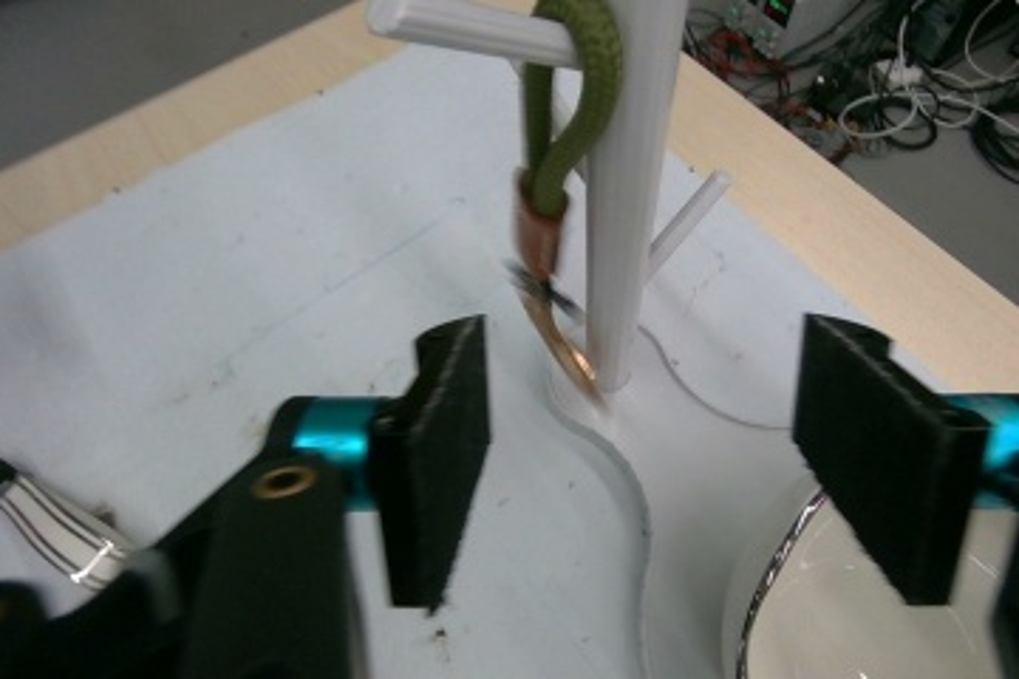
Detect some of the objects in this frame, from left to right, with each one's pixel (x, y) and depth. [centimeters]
green cord loop: [595, 35], 11.3 cm
white bowl: [819, 609], 23.1 cm
black cable: [864, 38], 127.1 cm
black cable: [878, 111], 121.5 cm

